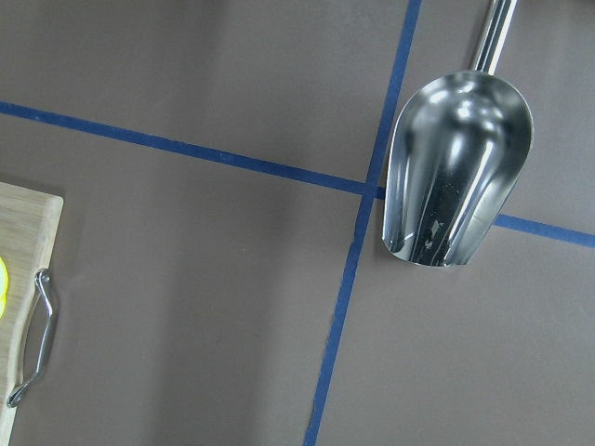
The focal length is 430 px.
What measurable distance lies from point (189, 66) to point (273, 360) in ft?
0.83

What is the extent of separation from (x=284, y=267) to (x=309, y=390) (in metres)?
0.10

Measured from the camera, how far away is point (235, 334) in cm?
35.7

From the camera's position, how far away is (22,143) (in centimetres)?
36.4

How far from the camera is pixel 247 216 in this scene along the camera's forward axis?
1.165 feet

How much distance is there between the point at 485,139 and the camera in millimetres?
306

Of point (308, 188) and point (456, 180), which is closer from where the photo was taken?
point (456, 180)

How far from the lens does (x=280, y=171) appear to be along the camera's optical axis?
0.35 metres

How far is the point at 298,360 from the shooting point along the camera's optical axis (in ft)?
1.16

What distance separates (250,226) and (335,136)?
101mm

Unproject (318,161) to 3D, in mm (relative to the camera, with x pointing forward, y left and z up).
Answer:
(351, -16, 49)

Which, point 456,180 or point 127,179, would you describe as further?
point 127,179

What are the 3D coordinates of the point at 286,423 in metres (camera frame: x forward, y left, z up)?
(0.355, 0.010, -0.167)

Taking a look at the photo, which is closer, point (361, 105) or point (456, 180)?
point (456, 180)

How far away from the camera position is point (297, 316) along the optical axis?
354 mm

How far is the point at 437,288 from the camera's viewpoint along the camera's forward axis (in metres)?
0.35

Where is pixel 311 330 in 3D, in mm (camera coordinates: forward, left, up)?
(353, -11, -89)

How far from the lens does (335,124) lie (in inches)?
13.77

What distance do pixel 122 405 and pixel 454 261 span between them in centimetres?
29.7

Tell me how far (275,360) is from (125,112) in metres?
0.24

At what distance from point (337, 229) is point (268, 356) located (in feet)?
0.39
